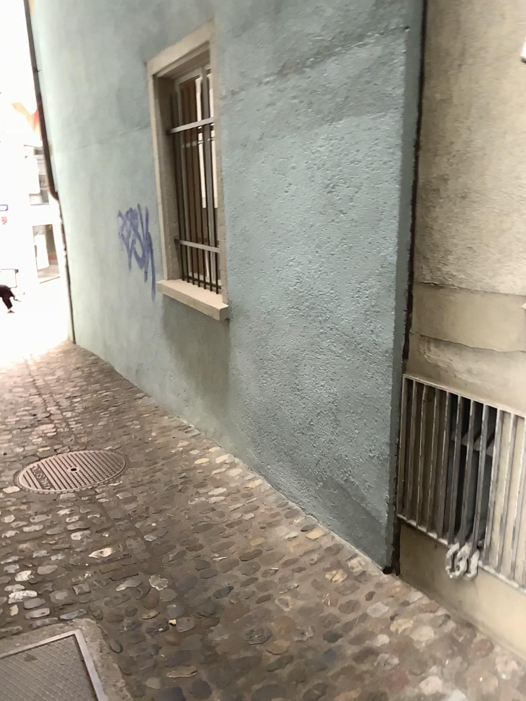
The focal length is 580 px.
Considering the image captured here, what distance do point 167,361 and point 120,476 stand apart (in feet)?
4.45

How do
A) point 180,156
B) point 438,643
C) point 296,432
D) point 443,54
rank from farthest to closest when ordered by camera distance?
1. point 180,156
2. point 296,432
3. point 438,643
4. point 443,54

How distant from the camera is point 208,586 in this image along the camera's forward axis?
8.35ft

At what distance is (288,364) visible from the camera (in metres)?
3.07

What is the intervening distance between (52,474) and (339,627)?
2342 mm

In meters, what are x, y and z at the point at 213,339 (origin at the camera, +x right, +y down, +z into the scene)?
(-0.34, -0.02, 4.08)

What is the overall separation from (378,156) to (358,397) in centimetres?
100

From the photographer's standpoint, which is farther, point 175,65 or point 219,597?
point 175,65

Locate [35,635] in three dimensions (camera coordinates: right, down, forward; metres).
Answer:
(-0.88, 1.14, 2.26)

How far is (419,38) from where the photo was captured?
2.00 meters

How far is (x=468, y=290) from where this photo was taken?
198 cm

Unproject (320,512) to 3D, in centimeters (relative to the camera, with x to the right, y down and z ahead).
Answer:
(30, 86, 297)

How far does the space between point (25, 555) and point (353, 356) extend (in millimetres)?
1869

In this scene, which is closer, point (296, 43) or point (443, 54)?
point (443, 54)

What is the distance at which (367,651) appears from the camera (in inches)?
82.7

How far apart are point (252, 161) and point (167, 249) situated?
1.68m

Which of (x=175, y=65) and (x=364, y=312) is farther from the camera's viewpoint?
(x=175, y=65)

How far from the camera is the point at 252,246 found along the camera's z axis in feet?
10.8

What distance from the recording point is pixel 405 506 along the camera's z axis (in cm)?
240

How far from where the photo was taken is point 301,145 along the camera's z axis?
265cm

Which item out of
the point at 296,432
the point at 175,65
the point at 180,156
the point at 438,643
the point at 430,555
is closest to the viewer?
the point at 438,643

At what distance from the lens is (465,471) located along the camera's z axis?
2.11 metres

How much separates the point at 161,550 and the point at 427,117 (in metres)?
2.25
